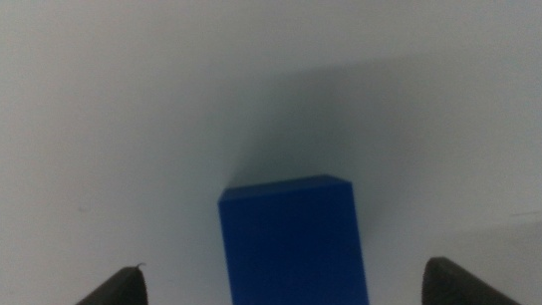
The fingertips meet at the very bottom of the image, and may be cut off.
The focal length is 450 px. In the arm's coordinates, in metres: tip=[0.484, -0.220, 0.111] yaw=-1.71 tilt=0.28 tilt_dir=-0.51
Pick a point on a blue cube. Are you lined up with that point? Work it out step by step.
Blue cube: pixel (293, 252)
Going straight down, the gripper lands at: (270, 258)
Gap right in the image: about 0.008 m
Gap up in the image: about 0.002 m
Image right, in the arm's axes = (cos(yaw), sin(yaw)) = (cos(-1.71), sin(-1.71)) = (-0.139, -0.990)
Image up, in the arm's axes = (-sin(yaw), cos(yaw)) = (0.990, -0.139)
Move = gap right * image right + gap up * image up = 0.008 * (-0.139, -0.990) + 0.002 * (0.990, -0.139) = (0.001, -0.008) m
Goal = tip + move = (0.484, -0.220) + (0.001, -0.008) = (0.485, -0.228) m
Distance to move = sqrt(0.001^2 + (-0.008)^2) = 0.008 m
Lined up (within 0.02 m)? 0.008 < 0.02, so yes
